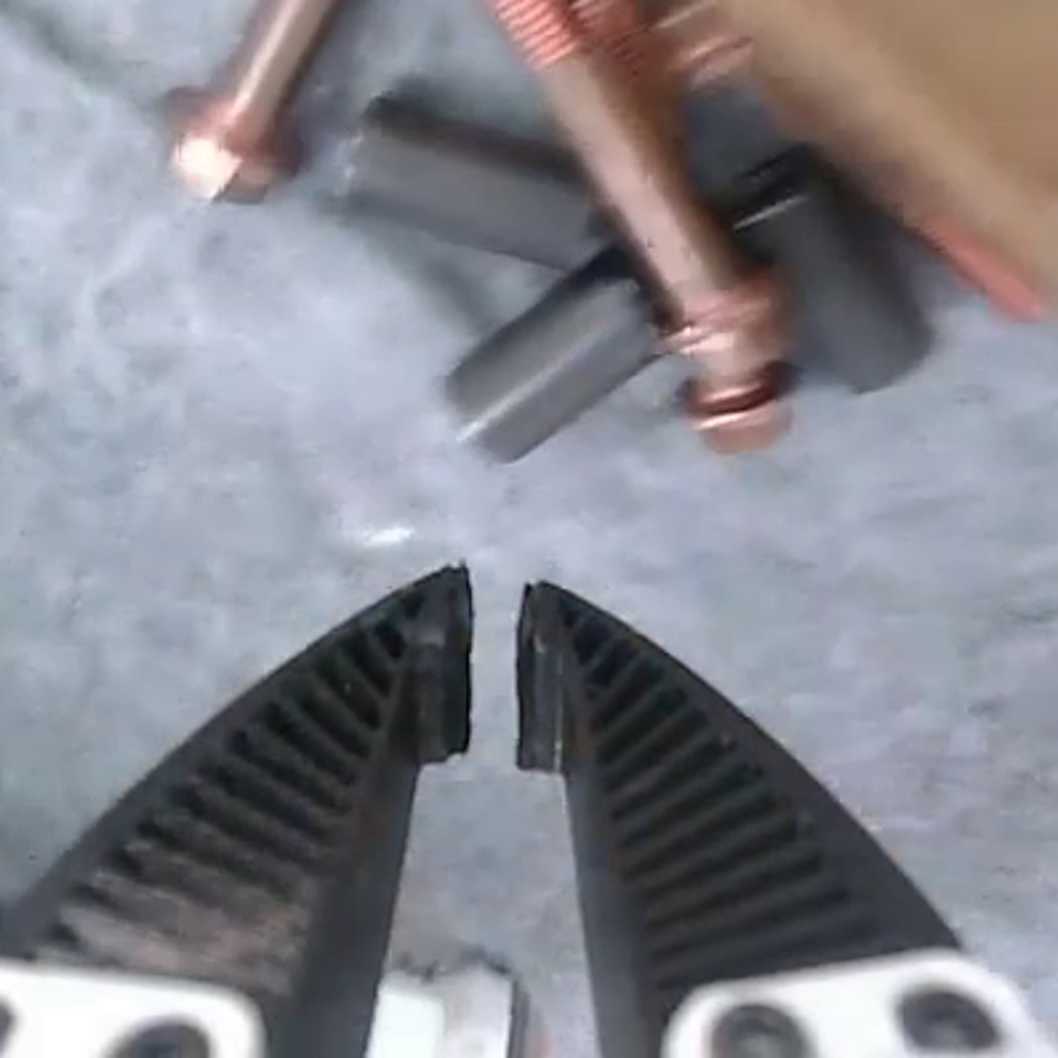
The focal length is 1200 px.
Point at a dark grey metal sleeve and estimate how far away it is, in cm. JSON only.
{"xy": [582, 339], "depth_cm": 17.5}
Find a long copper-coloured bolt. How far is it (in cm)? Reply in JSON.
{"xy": [718, 305], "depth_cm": 16.6}
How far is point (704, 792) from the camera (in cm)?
9.9
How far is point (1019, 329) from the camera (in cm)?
18.7
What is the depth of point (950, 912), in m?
0.25
